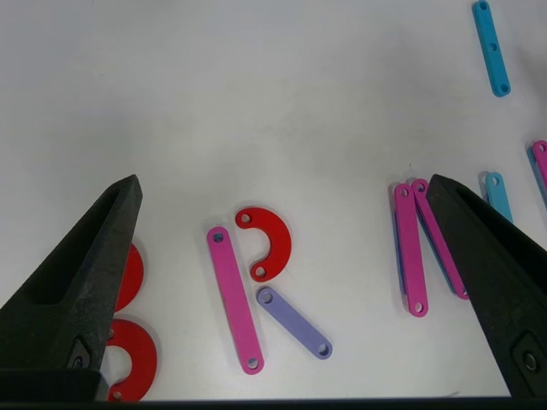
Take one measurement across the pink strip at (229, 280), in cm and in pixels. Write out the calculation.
Real size ≈ 13.1 cm
Edges: (215, 227), (254, 373)
Size in pixels = √((254 - 215)² + (373 - 227)²) = 151 px
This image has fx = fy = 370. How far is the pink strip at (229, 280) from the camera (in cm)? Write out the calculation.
Distance from the camera = focal length × real size / size in pixels = 370 × 13.1 / 151 = 32.1 cm
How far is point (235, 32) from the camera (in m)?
0.368
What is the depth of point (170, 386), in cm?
31.0
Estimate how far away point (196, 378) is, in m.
0.314
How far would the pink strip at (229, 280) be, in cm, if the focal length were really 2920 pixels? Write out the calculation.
Distance from the camera = focal length × real size / size in pixels = 2920 × 13.1 / 151 = 253.3 cm
